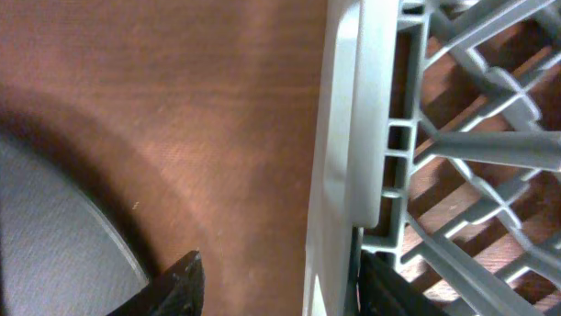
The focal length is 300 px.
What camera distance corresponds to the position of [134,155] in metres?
0.190

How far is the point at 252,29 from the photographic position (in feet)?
0.589

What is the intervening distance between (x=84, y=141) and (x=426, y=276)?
229mm

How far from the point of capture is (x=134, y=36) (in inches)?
7.31

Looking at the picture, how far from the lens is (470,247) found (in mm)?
170

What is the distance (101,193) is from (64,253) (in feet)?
0.157

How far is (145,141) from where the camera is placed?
189 millimetres

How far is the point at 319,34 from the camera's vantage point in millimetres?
176

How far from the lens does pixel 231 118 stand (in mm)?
184

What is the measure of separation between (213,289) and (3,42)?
0.704ft

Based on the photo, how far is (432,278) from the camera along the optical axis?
172mm

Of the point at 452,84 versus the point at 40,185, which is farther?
the point at 40,185

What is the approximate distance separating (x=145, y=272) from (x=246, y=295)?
0.220ft

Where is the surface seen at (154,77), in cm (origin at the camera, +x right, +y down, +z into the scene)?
(-7.9, -5.1, 18.6)

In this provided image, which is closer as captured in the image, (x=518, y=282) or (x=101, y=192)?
(x=518, y=282)

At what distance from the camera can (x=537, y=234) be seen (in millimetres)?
165

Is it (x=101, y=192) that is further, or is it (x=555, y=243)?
(x=101, y=192)

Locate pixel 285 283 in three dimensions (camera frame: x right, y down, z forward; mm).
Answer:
(3, 79, 187)

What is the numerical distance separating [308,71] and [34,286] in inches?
9.13

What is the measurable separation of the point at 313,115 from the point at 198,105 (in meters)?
0.071

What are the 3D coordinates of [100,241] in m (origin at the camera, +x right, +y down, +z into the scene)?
(-0.118, 0.054, 0.191)
